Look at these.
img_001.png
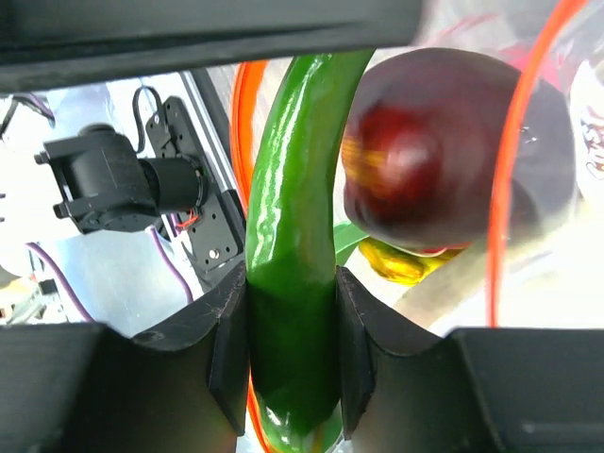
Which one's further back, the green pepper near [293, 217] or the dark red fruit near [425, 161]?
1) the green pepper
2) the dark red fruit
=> 2
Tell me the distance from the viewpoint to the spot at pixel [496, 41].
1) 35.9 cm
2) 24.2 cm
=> 2
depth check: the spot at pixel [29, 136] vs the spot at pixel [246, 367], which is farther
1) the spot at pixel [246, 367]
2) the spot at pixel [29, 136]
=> 2
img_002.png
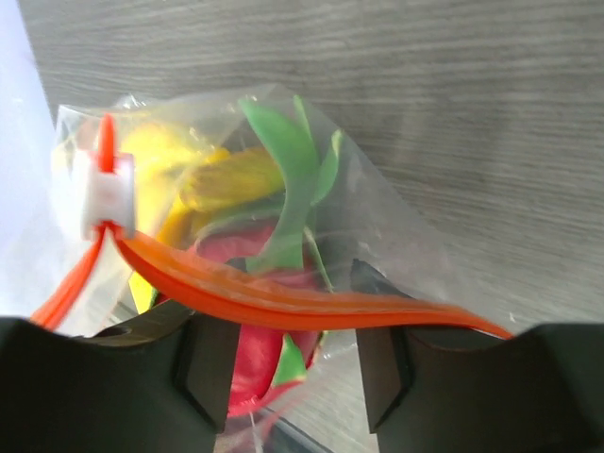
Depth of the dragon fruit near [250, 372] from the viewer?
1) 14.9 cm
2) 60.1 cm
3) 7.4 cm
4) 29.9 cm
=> 1
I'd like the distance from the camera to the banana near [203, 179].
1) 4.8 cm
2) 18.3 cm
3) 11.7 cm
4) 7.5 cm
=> 2
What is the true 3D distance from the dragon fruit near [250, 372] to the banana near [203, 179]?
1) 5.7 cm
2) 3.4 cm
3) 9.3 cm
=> 3
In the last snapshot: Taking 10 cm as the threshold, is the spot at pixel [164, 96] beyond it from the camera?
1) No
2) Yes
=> 2
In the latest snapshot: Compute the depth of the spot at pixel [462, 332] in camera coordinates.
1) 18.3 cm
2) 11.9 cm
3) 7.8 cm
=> 3
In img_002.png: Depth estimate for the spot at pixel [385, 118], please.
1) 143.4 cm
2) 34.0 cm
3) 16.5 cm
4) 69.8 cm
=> 3
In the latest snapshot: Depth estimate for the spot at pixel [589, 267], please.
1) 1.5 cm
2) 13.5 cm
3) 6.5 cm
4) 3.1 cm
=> 2
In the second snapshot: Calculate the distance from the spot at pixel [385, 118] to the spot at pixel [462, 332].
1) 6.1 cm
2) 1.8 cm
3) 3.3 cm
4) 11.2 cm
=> 4
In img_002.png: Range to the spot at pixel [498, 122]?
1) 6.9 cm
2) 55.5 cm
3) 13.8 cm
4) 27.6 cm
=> 3
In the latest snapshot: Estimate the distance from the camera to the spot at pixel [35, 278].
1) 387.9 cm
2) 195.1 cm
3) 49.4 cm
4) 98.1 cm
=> 3
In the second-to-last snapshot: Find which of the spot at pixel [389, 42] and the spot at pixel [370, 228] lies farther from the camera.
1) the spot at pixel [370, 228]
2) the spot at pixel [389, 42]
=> 1
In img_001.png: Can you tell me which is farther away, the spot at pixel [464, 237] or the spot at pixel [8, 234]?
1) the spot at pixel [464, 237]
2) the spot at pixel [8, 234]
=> 2
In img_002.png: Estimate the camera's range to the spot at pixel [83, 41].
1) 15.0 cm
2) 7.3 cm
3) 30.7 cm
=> 3
